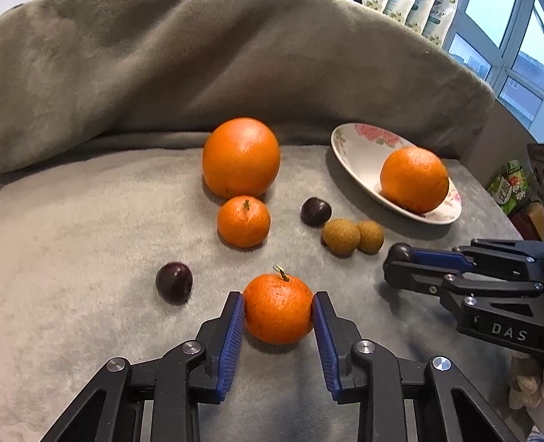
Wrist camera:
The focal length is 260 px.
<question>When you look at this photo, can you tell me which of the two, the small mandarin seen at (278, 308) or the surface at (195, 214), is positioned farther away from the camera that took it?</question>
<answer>the surface at (195, 214)</answer>
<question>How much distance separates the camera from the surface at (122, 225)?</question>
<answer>roughly 16.9 cm</answer>
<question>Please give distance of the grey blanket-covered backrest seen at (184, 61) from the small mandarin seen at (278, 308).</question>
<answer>roughly 21.3 cm</answer>
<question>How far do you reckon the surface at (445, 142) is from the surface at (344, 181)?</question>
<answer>roughly 29.2 cm</answer>
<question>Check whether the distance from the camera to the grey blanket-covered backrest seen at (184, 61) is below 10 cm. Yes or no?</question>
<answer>no</answer>
